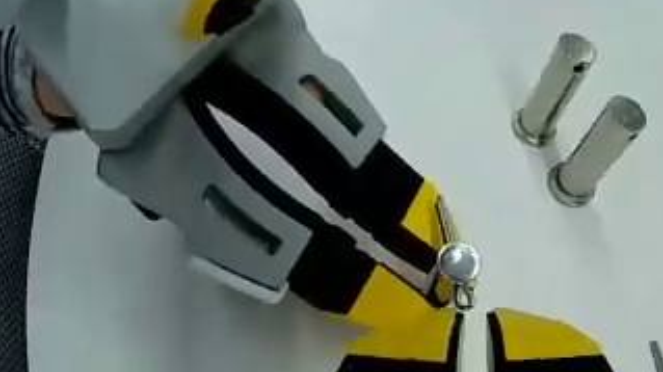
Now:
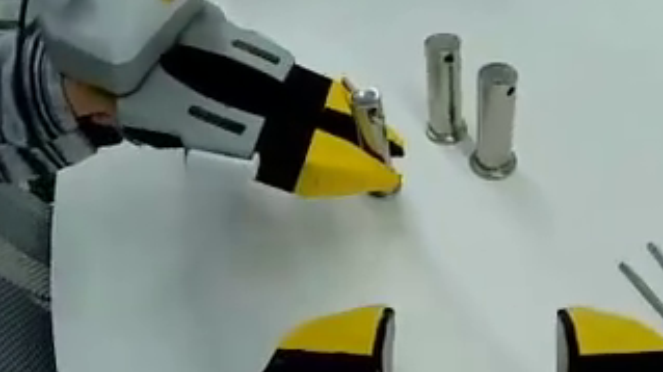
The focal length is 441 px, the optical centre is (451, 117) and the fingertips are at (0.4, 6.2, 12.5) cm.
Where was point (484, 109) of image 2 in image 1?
[593, 136]
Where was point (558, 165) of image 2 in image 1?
[631, 213]
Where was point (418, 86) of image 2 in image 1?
[526, 71]
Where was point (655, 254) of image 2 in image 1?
out of view
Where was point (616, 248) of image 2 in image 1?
[655, 323]
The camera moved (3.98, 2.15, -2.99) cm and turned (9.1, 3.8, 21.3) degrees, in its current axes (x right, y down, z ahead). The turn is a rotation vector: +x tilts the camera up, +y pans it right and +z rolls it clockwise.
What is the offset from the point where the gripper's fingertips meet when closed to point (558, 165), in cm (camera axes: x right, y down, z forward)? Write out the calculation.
Same point in image 1: (631, 213)
Lens distortion: too large to triangulate
Depth by eye: about 25.1 cm
Right of the camera = (x - centre x) * depth / focal length = (558 - 451) * 25.1 / 441 = 6.1 cm
Down from the camera = (y - centre y) * depth / focal length = (165 - 117) * 25.1 / 441 = 2.7 cm
Offset = (right, down, depth) - fingertips = (6.1, 2.7, 25.1) - (0.4, 6.2, 12.5) = (5.7, -3.5, 12.6) cm
Between the fingers? no
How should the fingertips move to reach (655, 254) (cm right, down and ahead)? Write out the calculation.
Same point in image 1: out of view, so can't triangulate
Depth by eye: about 20.0 cm
Right of the camera: about 10.4 cm
Down from the camera: about 7.0 cm
Offset = (right, down, depth) - fingertips = (10.4, 7.0, 20.0) - (0.4, 6.2, 12.5) = (10.0, 0.8, 7.5) cm
Between the fingers? no
